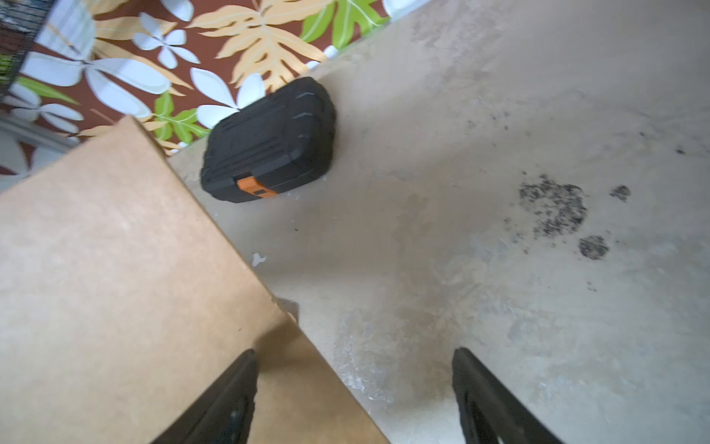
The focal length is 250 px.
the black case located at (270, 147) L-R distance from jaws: Left by 12 cm
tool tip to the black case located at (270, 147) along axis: 30 cm
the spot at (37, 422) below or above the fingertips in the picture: Below
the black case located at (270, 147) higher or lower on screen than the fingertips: Higher
